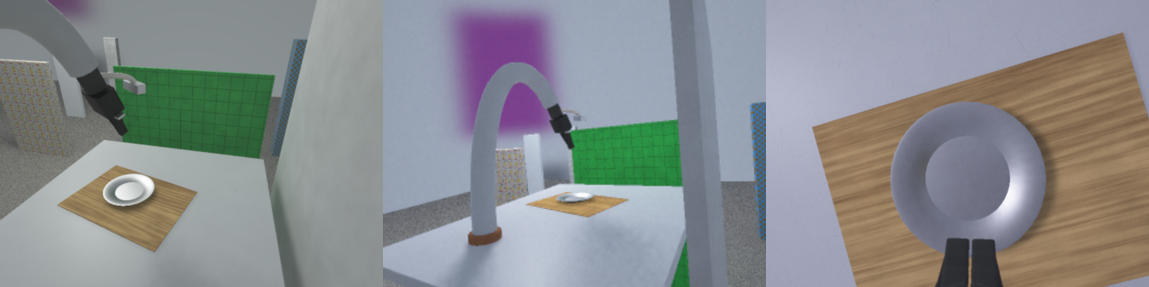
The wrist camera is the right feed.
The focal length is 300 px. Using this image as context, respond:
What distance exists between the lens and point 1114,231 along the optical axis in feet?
1.011

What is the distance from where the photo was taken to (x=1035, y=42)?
0.318 m

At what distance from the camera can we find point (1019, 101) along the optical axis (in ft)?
1.041

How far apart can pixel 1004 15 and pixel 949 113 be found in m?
0.121

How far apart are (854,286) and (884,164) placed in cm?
14.0

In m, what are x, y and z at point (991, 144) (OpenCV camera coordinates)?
(0.036, 0.000, 0.316)

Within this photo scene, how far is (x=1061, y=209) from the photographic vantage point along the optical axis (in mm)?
313

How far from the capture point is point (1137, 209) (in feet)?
1.003

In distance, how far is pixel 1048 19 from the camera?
1.039 ft

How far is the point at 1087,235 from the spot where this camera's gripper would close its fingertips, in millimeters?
248

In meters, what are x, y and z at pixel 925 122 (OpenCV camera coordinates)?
(-0.033, -0.022, 0.314)

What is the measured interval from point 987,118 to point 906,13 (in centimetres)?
14.7

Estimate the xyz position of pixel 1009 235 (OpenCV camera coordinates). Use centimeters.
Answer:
(5.3, 9.3, 30.6)

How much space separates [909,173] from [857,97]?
104 mm

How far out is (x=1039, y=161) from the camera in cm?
30.2

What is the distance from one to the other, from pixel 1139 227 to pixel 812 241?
1.155ft

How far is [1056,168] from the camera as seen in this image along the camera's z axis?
0.314 m

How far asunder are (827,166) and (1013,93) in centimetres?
21.8

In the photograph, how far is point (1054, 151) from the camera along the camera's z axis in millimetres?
314
